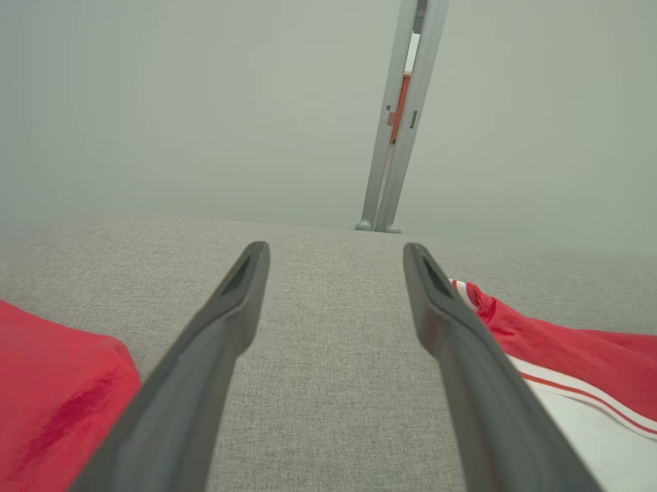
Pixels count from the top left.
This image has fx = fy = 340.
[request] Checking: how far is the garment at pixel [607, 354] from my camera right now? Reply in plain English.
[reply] The camera is 26.9 centimeters from the garment at pixel [607, 354].
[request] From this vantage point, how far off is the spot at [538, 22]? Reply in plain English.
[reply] The spot at [538, 22] sits about 60.7 centimeters away.
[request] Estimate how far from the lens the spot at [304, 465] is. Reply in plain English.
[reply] Maybe 19.6 centimeters.
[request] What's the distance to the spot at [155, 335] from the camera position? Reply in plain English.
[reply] 25.7 centimeters, roughly.
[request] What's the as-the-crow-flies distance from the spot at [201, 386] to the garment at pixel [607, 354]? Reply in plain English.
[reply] ~32.9 centimeters
